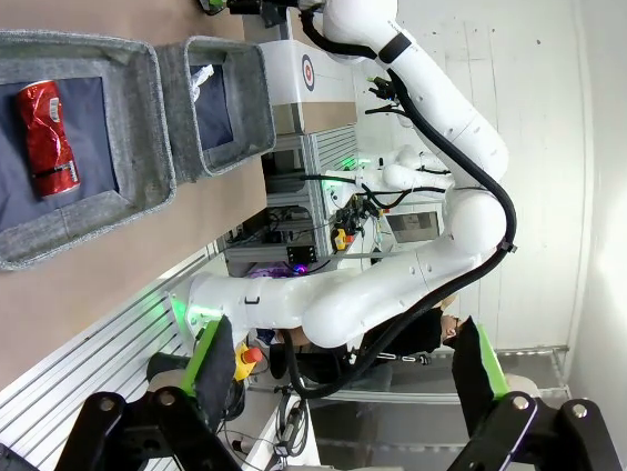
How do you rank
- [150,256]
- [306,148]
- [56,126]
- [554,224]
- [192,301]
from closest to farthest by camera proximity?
[56,126] < [150,256] < [192,301] < [306,148] < [554,224]

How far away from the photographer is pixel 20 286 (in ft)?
1.189

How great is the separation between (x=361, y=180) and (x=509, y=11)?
7.027 ft

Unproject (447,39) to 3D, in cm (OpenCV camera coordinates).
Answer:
(106.5, -156.3, 283.4)

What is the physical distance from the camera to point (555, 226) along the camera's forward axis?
3.050 meters

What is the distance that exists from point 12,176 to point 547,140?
134.67 inches

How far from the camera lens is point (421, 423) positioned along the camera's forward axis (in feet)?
9.795

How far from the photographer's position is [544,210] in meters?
3.037

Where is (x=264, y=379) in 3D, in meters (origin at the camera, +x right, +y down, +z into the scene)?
(-0.154, 0.451, 1.207)

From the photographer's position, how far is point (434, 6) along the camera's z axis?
276.8 cm

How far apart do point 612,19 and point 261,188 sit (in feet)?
8.772

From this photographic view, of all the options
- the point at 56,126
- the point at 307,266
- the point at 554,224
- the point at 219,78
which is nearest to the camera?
the point at 56,126

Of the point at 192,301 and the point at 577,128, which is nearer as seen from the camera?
the point at 192,301

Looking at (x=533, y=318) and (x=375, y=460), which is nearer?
(x=375, y=460)

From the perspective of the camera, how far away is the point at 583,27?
2.358m

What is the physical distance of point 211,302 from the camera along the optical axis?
2.820 feet

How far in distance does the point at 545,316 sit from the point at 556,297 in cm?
21.9

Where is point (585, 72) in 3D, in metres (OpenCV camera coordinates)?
(2.164, -1.294, 2.511)

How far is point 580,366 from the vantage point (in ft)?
9.757

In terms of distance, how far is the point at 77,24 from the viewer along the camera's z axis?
417mm

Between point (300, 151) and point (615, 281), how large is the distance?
244.8cm

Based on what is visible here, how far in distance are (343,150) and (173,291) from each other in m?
1.645

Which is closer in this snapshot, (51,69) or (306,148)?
(51,69)
